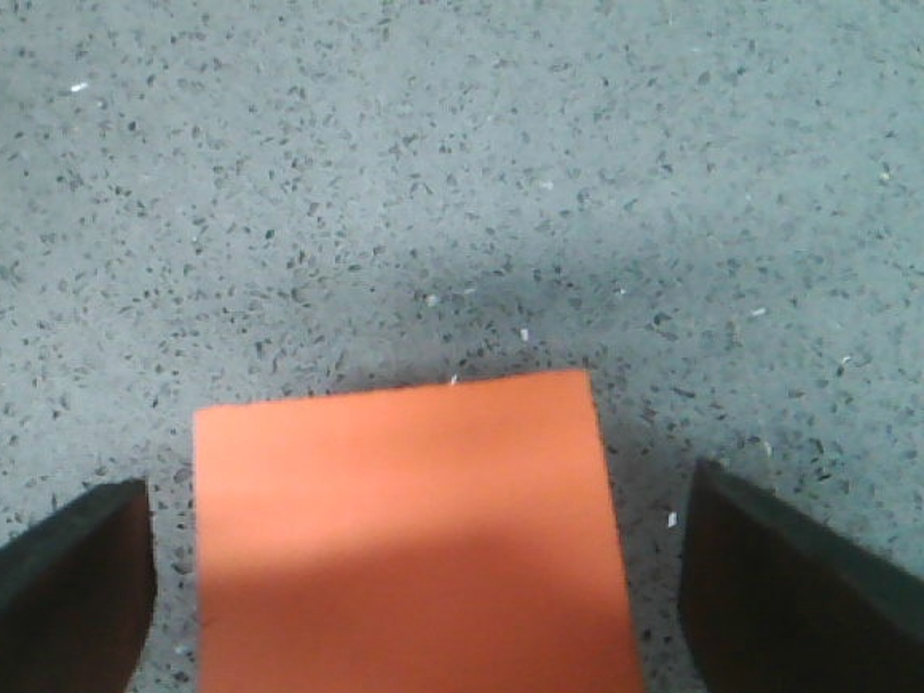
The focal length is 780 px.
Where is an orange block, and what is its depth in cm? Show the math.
Location: (415, 602)
Endpoints: (200, 576), (623, 568)
Apparent size = sqrt((623 - 200)^2 + (576 - 568)^2) = 423 px
Real size: about 5.9 cm
Depth = focal length * real size / apparent size = 780 * 5.9 / 423 = 10.9 cm
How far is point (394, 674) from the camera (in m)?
0.106
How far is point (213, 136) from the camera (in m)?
0.199
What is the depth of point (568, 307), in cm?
18.7
